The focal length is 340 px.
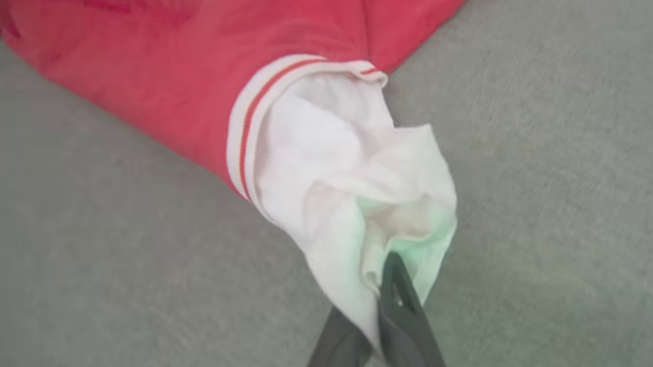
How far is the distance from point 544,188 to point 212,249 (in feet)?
0.613

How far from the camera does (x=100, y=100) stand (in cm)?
21.9

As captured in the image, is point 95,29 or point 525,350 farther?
point 95,29

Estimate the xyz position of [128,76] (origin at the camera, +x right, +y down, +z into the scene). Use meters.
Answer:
(-0.115, -0.062, 0.214)

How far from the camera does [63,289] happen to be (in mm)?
205

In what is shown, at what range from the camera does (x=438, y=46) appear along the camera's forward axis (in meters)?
0.222

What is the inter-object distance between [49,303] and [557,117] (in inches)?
12.44

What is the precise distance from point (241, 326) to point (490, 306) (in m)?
0.127

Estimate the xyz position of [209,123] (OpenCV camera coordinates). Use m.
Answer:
(-0.056, -0.029, 0.174)

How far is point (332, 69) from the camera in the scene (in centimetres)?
16.9

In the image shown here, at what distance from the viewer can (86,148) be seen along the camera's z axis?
23.7 centimetres

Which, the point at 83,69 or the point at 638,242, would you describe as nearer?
the point at 638,242

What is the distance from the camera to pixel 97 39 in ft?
0.763

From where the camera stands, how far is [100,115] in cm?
24.5

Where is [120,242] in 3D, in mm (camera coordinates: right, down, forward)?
(-118, 34, 207)

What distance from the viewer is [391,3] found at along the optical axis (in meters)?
0.214

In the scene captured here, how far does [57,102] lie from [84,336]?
0.537ft

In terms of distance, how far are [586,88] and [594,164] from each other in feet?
0.174

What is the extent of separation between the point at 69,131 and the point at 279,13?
16.2cm

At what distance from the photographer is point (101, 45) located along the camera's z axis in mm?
230

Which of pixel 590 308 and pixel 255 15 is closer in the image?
pixel 590 308
